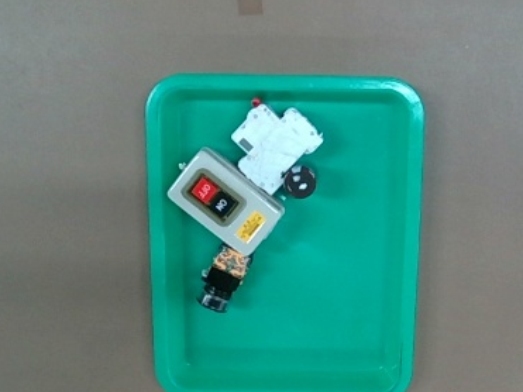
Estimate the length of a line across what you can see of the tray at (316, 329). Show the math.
Physical size ≈ 26.2 cm
Edges: (150, 237), (418, 241)
Size in the image = √((418 - 150)² + (241 - 237)²) = 268 px
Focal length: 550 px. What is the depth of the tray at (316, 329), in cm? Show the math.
Depth = focal length · physical size / size in the image = 550 · 26.2 / 268 = 53.8 cm
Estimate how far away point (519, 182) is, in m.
0.55
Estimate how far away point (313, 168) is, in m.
0.55
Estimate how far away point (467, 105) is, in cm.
54.0
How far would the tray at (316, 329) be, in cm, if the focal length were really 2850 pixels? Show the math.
Depth = focal length · physical size / size in the image = 2850 · 26.2 / 268 = 278.6 cm
